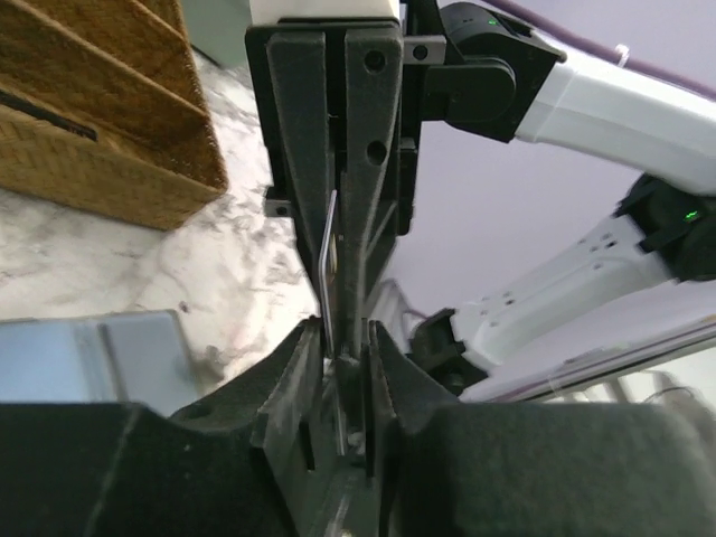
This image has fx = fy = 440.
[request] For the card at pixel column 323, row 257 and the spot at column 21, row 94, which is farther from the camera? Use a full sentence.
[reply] Of the card at pixel column 323, row 257 and the spot at column 21, row 94, the more distant from the viewpoint is the spot at column 21, row 94.
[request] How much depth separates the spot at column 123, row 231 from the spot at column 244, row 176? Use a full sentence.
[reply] Seen from the camera, the spot at column 244, row 176 lies further off than the spot at column 123, row 231 by about 7.6 inches.
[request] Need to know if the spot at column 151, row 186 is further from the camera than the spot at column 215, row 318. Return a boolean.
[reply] False
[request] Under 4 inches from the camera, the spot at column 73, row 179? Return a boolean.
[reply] False
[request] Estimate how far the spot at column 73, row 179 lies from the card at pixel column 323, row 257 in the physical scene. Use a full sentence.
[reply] The spot at column 73, row 179 lies at a distance from the card at pixel column 323, row 257 of about 7.4 inches.
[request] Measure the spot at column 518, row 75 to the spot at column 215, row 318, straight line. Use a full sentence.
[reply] A string stretched from the spot at column 518, row 75 to the spot at column 215, row 318 would measure 11.1 inches.
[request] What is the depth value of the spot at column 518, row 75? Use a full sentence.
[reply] The camera sees the spot at column 518, row 75 at a depth of 9.7 inches.
